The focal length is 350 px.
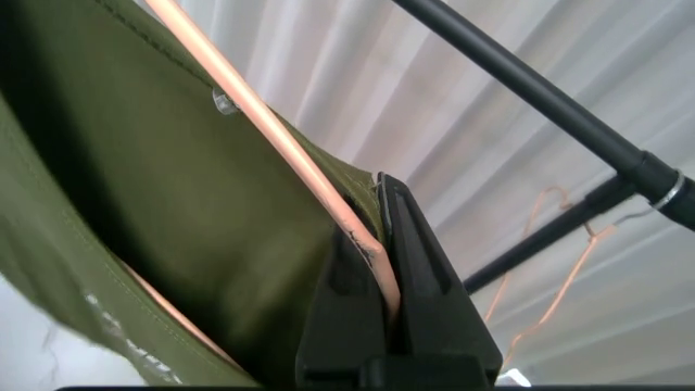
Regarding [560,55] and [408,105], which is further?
[408,105]

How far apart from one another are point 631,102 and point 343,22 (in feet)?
2.511

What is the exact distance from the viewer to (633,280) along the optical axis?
3.258ft

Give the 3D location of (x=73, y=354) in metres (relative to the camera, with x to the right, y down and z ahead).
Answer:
(-0.725, 0.426, 0.935)

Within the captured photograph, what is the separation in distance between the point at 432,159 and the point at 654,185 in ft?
2.733

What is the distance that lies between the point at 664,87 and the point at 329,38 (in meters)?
0.850

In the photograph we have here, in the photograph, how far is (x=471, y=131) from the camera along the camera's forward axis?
102.3 cm

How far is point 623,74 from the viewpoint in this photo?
78.6 cm

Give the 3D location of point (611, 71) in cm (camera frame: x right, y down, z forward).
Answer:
(60.7, -28.2, 79.2)

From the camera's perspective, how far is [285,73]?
48.76 inches

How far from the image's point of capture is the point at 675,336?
3.305 ft

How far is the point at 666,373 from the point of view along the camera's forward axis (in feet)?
3.571

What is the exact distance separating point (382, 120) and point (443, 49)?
11.72 inches

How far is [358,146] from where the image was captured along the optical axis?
4.071ft

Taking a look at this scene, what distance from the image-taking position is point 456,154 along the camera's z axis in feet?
3.549

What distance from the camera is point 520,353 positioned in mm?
1339

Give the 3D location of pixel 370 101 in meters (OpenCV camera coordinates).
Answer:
(0.085, -0.301, 1.132)

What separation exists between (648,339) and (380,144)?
1.012m

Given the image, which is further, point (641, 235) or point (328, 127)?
point (328, 127)

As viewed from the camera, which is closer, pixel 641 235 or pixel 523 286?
pixel 641 235

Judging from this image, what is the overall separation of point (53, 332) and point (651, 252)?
1.618 metres
